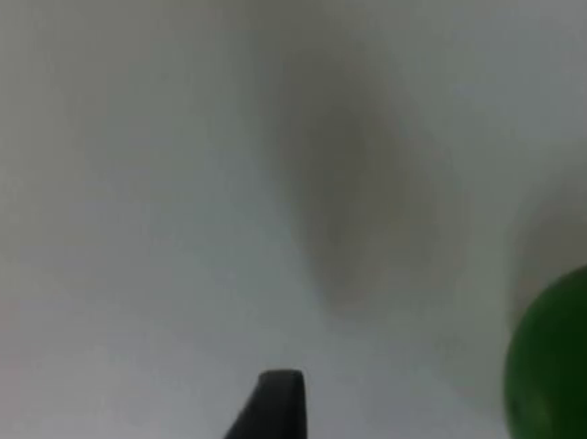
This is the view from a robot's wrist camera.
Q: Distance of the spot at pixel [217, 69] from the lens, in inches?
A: Maybe 5.6 in.
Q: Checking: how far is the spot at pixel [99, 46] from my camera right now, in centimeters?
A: I'd estimate 14.2 cm.
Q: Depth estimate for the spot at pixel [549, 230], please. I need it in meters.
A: The camera is 0.147 m from the spot at pixel [549, 230].
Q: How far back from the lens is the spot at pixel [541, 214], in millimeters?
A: I'd say 146 mm.
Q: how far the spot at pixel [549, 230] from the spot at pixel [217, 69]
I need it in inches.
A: Approximately 2.6 in.
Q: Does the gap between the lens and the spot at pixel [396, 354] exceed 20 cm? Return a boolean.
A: False
